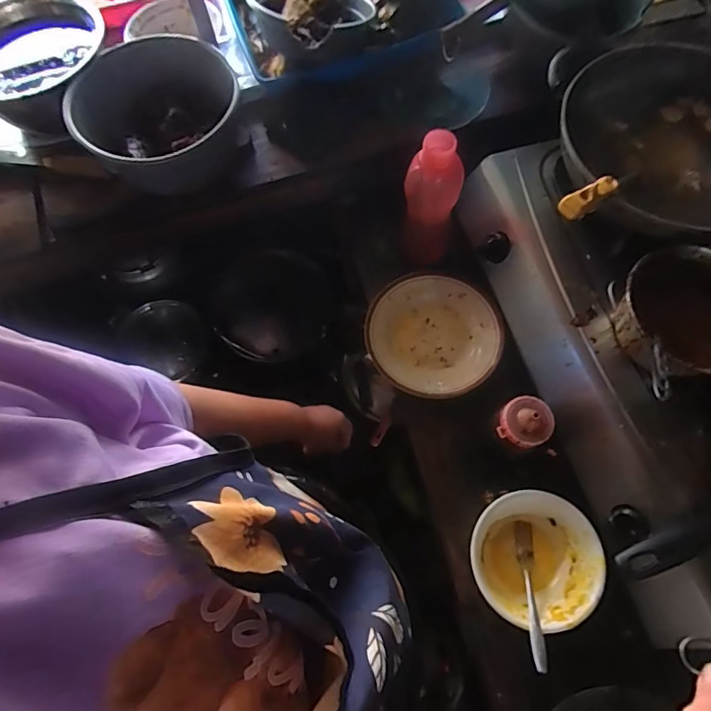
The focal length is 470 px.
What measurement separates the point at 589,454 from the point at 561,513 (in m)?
0.094

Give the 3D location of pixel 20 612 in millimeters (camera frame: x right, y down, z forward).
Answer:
(-119, 92, 168)

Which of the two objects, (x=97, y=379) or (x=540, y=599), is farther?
(x=540, y=599)

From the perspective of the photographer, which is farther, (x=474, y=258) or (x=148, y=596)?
(x=474, y=258)

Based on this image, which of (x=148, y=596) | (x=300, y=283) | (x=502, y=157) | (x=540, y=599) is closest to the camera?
(x=148, y=596)

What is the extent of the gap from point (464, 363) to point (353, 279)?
0.649 m

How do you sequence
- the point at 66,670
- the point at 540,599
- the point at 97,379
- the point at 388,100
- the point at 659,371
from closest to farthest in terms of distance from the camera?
1. the point at 66,670
2. the point at 97,379
3. the point at 659,371
4. the point at 540,599
5. the point at 388,100

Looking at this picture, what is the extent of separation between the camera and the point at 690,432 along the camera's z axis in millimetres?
578

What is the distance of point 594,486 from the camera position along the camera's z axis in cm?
64.5

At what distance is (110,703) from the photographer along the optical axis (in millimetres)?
187

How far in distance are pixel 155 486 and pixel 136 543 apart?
3.4 centimetres

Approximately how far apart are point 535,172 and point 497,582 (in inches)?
23.68

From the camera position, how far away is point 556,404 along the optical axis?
0.673 meters

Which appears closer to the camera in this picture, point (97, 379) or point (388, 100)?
point (97, 379)

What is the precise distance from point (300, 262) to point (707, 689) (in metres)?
1.136

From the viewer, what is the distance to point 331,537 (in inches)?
12.74

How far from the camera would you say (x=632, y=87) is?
603mm

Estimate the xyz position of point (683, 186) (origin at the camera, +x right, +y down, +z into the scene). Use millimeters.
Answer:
(441, -227, 633)

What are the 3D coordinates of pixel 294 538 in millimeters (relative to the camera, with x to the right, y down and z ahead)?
(-38, 114, 292)

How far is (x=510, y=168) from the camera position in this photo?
2.403ft

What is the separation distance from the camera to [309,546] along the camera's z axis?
0.997 feet

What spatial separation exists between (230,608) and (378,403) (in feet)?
3.533

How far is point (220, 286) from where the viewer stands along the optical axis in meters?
1.443
